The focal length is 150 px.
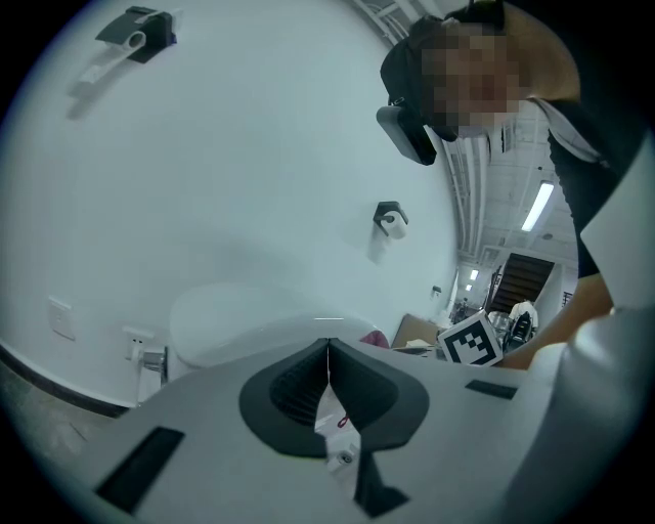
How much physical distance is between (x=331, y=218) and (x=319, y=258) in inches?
5.63

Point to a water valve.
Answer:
[153, 359]

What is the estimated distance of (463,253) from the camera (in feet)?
10.319

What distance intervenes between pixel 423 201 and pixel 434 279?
118.0 centimetres

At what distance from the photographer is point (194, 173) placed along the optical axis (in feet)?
0.823

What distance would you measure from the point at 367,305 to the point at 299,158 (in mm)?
718

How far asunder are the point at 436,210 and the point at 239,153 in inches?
67.57

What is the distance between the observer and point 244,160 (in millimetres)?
311

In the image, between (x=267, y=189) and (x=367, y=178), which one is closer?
(x=267, y=189)

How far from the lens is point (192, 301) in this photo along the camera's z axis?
0.297 metres

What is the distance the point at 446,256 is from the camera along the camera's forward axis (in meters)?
2.097

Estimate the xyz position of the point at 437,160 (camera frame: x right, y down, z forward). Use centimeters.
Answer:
(117.7, -108.9, 123.3)

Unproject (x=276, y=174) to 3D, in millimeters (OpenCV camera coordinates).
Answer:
(-129, -240, 372)

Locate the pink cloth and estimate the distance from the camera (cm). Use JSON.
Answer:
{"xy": [375, 336], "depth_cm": 24.0}

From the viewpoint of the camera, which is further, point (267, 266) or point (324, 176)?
point (324, 176)

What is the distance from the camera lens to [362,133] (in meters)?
0.536

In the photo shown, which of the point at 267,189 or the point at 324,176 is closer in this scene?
the point at 267,189

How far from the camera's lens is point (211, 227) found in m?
0.301

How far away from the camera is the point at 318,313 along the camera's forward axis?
1.849ft
